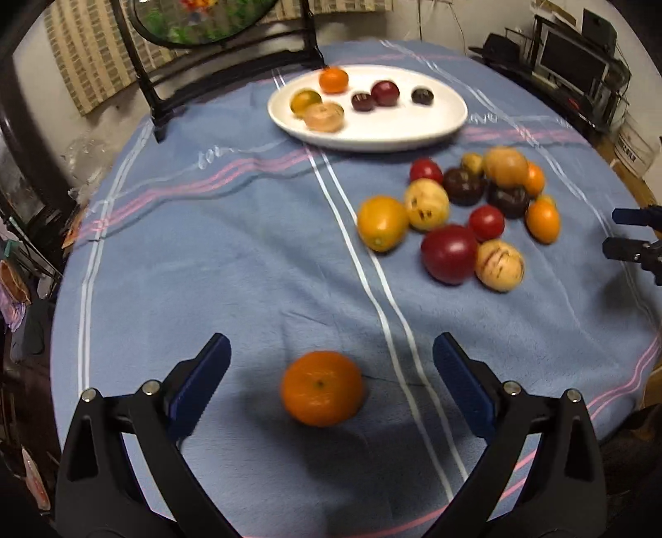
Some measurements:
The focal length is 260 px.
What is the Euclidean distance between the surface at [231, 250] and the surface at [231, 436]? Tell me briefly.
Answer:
Estimated: 14.3 centimeters.
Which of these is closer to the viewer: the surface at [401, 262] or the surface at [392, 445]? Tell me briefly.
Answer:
Should be the surface at [392, 445].
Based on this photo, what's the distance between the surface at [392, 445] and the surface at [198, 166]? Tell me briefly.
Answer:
Best guess: 34.1 centimeters.
